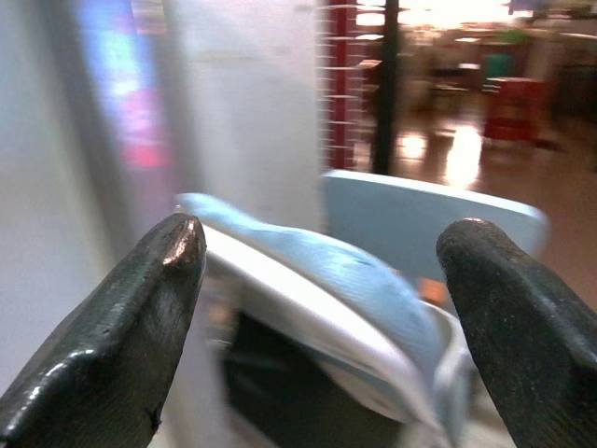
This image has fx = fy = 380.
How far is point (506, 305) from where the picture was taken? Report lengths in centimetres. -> Roughly 7.2 cm from the viewpoint.
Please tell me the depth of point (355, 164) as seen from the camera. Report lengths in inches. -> 32.9 in, roughly.
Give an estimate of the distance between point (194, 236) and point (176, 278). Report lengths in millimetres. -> My estimate is 15 mm.
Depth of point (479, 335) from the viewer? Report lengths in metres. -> About 0.082 m.
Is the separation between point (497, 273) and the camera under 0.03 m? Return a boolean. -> False
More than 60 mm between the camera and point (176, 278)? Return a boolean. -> True
